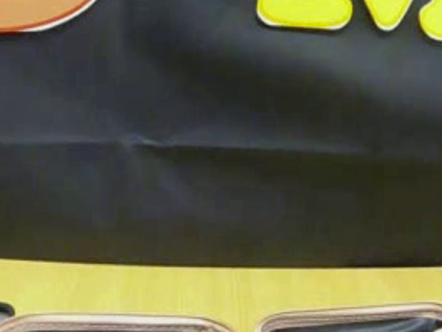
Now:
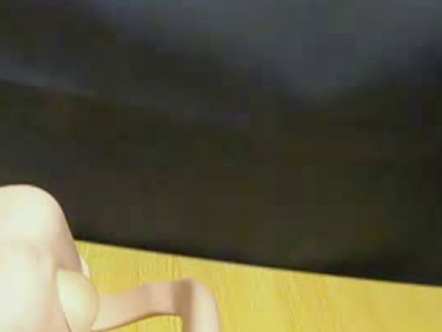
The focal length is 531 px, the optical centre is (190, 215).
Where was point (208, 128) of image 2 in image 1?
[441, 167]
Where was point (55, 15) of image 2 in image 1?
[338, 101]
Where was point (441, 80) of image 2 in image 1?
out of view
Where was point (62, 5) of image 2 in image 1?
[341, 94]
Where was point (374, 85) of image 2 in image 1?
out of view
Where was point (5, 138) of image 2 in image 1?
[305, 194]
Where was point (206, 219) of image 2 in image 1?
out of view
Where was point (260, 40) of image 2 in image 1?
out of view
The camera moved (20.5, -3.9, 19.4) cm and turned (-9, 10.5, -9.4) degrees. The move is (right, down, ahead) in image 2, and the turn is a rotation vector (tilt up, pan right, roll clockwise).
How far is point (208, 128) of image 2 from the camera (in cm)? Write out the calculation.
Match in image 1: (441, 167)
Lens distortion: too large to triangulate
Depth by eye: about 47.0 cm
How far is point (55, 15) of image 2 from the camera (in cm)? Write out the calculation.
Match in image 1: (338, 101)
Lens distortion: too large to triangulate
Depth by eye: about 39.4 cm
